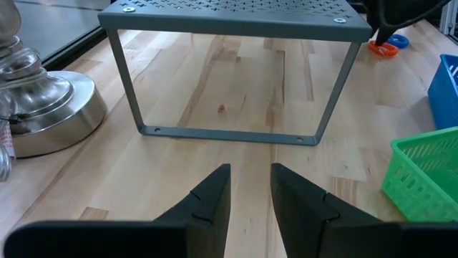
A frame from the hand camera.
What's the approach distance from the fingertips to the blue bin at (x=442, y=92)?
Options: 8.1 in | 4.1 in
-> 8.1 in
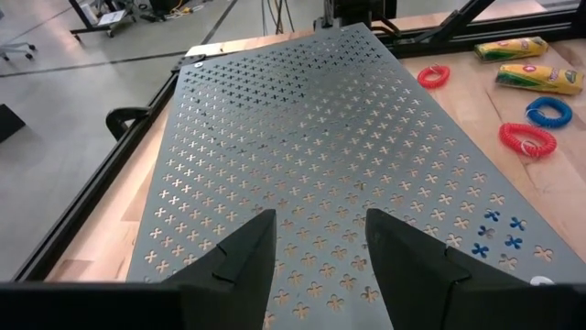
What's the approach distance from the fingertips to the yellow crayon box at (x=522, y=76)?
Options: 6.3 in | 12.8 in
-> 12.8 in
